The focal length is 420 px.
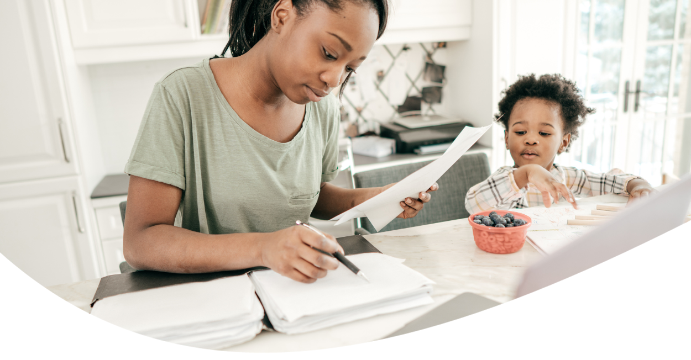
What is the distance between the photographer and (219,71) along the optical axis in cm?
82

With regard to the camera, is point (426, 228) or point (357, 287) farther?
point (426, 228)

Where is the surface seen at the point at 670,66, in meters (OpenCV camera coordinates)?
(1.99, -0.70, 2.55)

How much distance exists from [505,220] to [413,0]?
1680mm

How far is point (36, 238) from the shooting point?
173cm

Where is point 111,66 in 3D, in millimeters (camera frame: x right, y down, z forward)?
(-1171, -570, 2086)

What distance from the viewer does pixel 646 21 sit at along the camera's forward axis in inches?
94.3

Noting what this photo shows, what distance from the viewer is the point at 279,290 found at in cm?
54

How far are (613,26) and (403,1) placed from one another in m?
1.27

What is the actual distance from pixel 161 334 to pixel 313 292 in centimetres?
18

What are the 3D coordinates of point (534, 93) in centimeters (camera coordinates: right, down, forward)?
(57, -26, 126)

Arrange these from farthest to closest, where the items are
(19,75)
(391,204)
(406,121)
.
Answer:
(406,121) > (19,75) > (391,204)

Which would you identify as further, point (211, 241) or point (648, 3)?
point (648, 3)

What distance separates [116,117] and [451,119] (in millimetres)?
1776

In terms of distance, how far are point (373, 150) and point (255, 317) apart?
1.73 meters

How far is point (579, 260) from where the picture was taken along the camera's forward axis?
1.20 ft

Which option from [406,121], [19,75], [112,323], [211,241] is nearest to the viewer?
[112,323]

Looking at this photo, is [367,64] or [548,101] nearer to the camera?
[548,101]

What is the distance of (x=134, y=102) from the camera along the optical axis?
7.06 feet

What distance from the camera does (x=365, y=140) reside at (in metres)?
2.24

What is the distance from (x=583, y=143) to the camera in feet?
8.08

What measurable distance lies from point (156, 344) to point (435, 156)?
1.79m

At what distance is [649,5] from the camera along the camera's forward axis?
2.38 m
